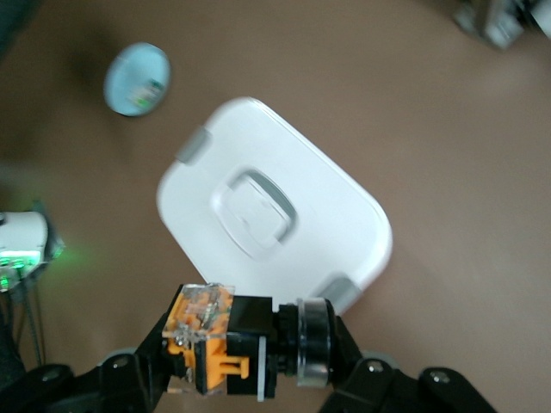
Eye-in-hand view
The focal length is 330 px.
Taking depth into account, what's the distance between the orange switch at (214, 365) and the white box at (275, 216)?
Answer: Approx. 32.9 centimeters.
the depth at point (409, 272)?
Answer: Approx. 50.8 centimeters.
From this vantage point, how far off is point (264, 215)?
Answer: Approx. 45.3 centimeters.
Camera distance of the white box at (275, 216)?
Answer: Approx. 44.6 centimeters.
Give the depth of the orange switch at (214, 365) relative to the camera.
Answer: Approx. 12.1 centimeters.
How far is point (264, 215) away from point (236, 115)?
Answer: Approx. 16.5 centimeters.
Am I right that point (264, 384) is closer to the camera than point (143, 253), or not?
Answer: Yes.
